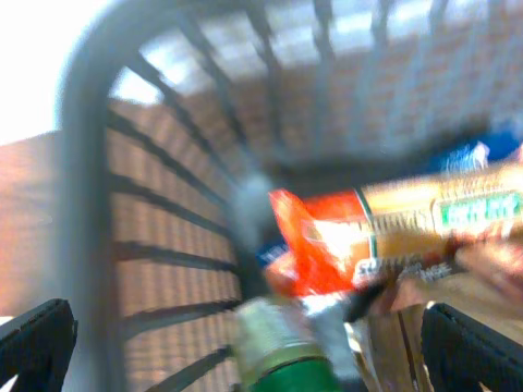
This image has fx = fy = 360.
Input: Sideways, where's the green-lidded jar located at column 279, row 353 compared to the fingertips (centimeters)? Leave out the unit. Positive means left.
Output: -2.2
Input: To have my jaws aim straight at the green-lidded jar located at column 279, row 353, which way in my camera view: up or down?
Output: down
Input: How far must I push the gripper forward so the fingertips line up with the green-lidded jar located at column 279, row 353 (centimeters)? Leave out the unit.
Output: 9.6
